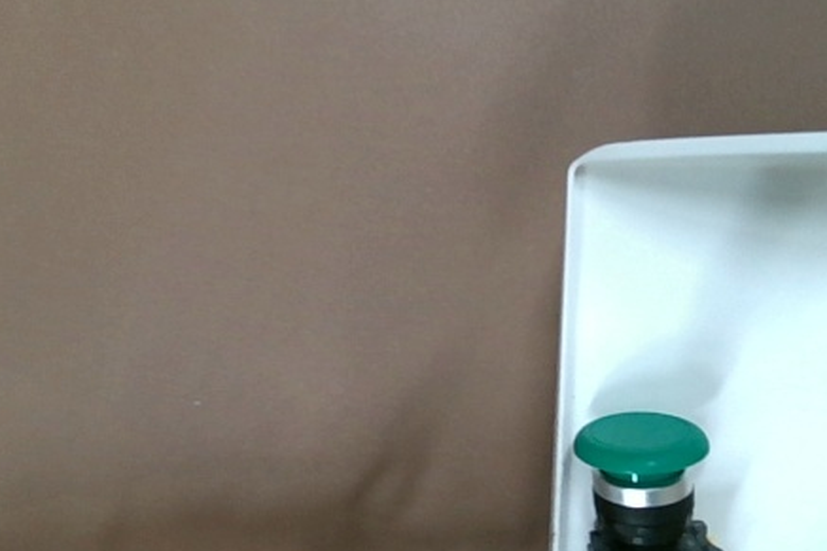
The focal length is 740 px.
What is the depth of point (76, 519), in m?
0.35
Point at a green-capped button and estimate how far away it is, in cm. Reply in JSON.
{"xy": [636, 449], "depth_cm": 20.6}
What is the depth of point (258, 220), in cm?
32.0
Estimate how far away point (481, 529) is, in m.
0.34
